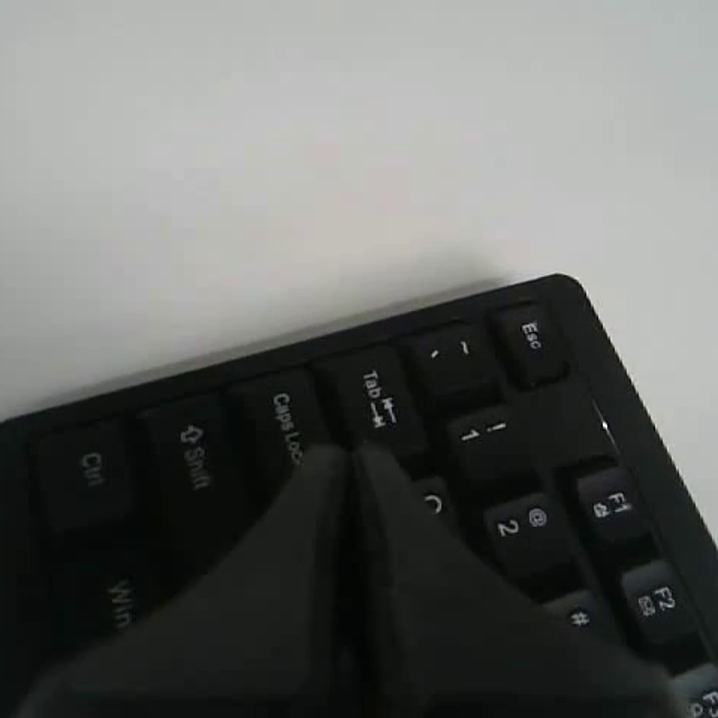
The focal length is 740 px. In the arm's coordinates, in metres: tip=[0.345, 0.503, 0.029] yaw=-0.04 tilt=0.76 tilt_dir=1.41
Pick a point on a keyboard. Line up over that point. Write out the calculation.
Keyboard: pixel (519, 450)
Spot straight below the gripper: (320, 558)
Offset right in the image ~ 0.038 m
Offset up in the image ~ 0.021 m
Image right, in the arm's axes = (cos(yaw), sin(yaw)) = (cos(-0.04), sin(-0.04)) = (0.999, -0.040)
Image up, in the arm's axes = (-sin(yaw), cos(yaw)) = (0.040, 0.999)
Move = offset right * image right + offset up * image up = 0.038 * (0.999, -0.040) + 0.021 * (0.040, 0.999) = (0.039, 0.019) m
New position = tip + move = (0.345, 0.503) + (0.039, 0.019) = (0.384, 0.522) m
Length of the move = sqrt(0.039**2 + 0.019**2) = 0.043 m
Lined up to begin with (within 0.02 m)? 0.043 >= 0.02, so no
